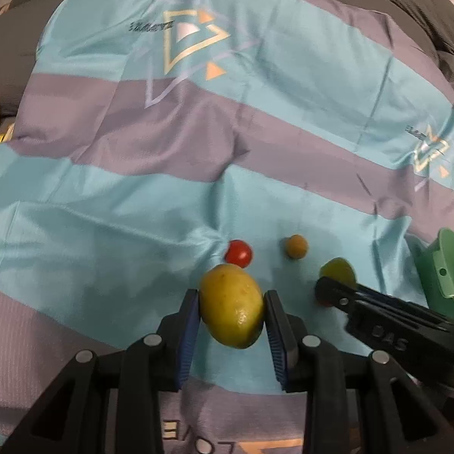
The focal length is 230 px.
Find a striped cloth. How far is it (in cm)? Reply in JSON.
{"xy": [82, 218], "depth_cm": 18.4}
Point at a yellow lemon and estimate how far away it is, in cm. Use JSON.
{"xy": [232, 309], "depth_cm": 10.1}
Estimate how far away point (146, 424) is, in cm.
4.1
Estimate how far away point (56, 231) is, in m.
0.18
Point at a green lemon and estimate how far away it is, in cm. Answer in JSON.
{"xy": [338, 270], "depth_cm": 18.0}
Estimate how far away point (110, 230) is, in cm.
19.2
